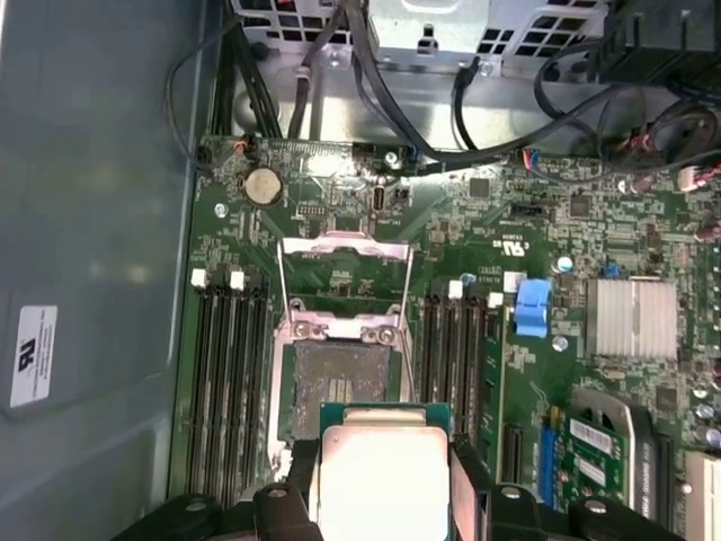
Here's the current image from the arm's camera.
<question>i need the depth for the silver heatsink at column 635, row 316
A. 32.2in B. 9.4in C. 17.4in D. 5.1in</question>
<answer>B</answer>
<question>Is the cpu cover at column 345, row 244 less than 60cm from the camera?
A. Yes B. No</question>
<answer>A</answer>
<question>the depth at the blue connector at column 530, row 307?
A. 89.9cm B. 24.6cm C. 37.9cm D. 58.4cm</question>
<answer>B</answer>
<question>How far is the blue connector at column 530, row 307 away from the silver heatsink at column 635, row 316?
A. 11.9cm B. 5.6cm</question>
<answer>B</answer>
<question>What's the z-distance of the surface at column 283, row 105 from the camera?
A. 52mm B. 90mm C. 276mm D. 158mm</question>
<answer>C</answer>
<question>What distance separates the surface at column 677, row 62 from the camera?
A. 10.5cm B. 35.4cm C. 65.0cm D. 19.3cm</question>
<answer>D</answer>
